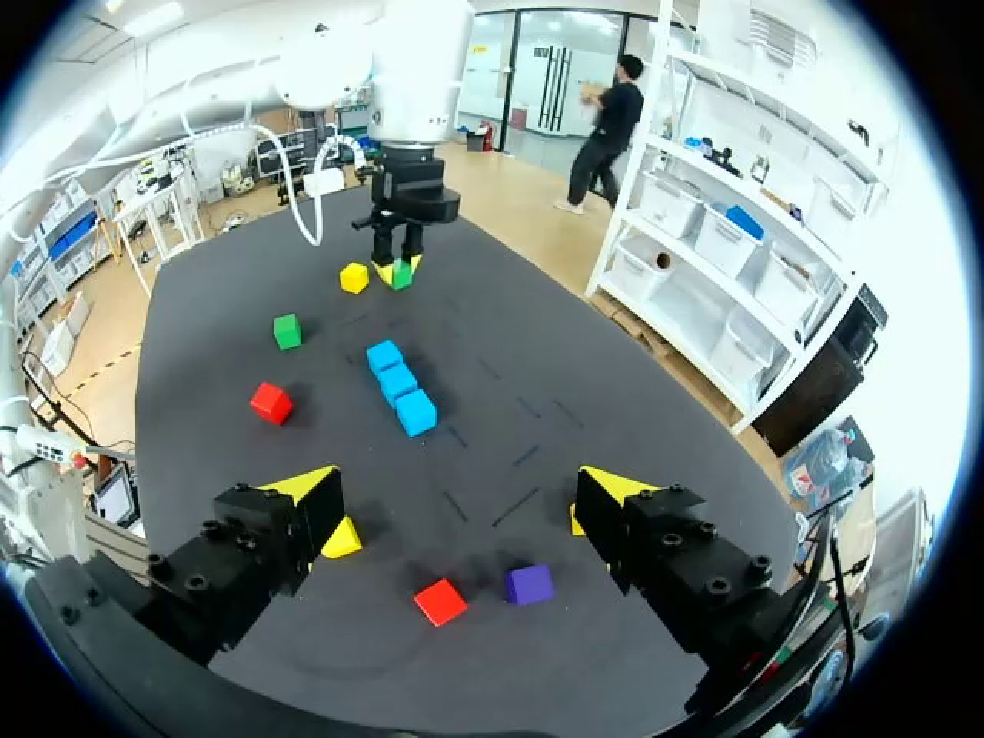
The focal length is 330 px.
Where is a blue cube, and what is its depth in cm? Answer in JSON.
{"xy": [415, 408], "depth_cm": 30.2}
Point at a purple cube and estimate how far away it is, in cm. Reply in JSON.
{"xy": [528, 585], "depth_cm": 20.2}
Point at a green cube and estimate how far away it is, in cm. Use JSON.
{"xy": [285, 326], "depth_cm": 35.5}
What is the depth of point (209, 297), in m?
0.424
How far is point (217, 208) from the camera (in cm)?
241.9
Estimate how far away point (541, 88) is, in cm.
260.4
